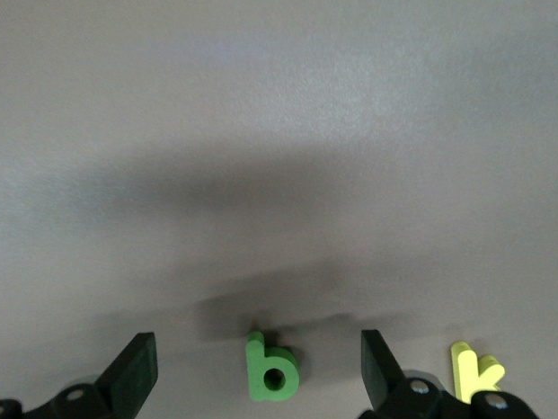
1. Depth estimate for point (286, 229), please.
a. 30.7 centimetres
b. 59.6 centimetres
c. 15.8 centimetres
c. 15.8 centimetres
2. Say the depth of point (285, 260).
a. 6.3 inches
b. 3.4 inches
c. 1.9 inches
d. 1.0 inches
a. 6.3 inches
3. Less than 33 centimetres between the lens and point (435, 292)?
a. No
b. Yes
b. Yes
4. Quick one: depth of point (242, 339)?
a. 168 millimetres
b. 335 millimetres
a. 168 millimetres
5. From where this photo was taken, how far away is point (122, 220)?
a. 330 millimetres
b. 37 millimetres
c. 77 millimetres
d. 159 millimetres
d. 159 millimetres
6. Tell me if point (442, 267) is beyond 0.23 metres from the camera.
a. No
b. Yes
a. No
